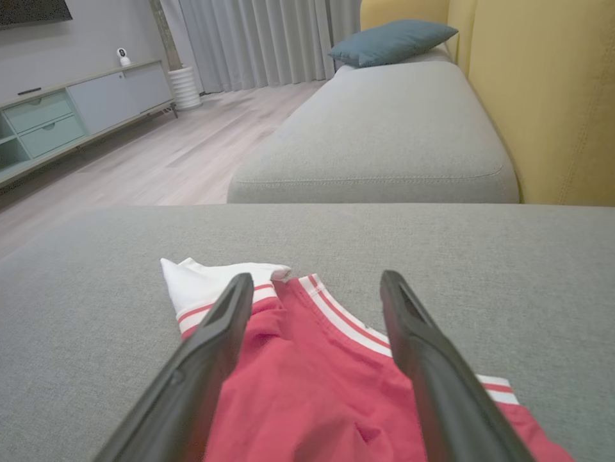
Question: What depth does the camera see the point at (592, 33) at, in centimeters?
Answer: I'd say 36.8cm.

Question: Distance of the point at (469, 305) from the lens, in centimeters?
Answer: Approximately 23.5cm.

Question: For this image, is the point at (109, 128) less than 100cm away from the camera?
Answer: No.

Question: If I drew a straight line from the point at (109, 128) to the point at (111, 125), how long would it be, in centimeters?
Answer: I'd say 2.9cm.

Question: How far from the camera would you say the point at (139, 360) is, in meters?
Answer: That's 0.245m.

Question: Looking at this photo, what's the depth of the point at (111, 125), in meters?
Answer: The camera is 2.406m from the point at (111, 125).

